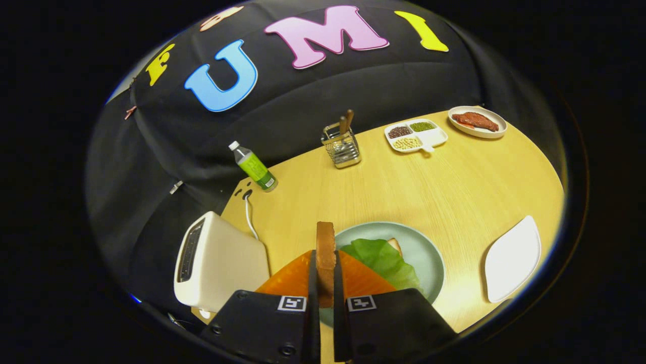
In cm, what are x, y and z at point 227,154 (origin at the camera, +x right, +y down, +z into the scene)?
(-45.8, -17.7, 64.6)

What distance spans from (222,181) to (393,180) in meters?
0.85

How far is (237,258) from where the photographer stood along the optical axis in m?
0.21

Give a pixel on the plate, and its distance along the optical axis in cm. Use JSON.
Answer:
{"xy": [429, 253], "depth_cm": 18.0}

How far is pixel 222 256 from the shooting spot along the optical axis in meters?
0.18

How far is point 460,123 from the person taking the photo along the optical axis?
307mm

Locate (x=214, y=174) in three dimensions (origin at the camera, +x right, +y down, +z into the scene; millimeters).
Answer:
(-605, -88, 735)

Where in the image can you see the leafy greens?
(383, 260)

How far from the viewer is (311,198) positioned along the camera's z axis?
388 mm

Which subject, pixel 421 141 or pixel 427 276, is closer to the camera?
pixel 427 276

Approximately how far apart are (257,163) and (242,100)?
0.29 metres

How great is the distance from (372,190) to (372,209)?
0.05m

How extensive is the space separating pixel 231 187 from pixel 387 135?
2.721 feet

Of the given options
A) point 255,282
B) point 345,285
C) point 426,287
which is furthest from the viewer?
point 255,282

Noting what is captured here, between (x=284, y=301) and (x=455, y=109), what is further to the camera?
(x=455, y=109)

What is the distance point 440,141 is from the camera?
30.4cm

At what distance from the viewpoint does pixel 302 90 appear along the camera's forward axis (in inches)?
17.54

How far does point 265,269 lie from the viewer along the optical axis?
0.810ft

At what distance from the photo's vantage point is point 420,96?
16.95 inches
